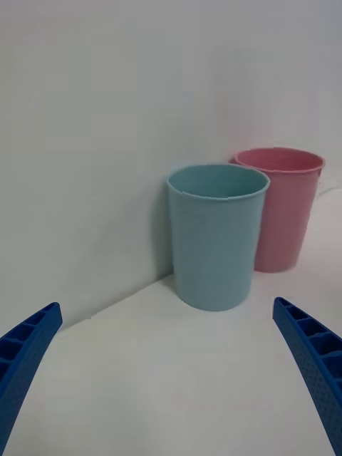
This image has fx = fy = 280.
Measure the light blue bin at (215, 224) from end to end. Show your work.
Real span ≈ 26.3 cm
Opposite edges: (218, 164), (218, 310)
Span in the image = 310 - 164 = 146 px
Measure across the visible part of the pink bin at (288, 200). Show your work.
Real span ≈ 23.7 cm
Opposite edges: (276, 147), (298, 256)
Span in the image = √((298 - 276)² + (256 - 147)²) = 111 px
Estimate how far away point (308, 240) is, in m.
0.699
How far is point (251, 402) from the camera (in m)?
0.367
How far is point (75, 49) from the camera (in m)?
0.344
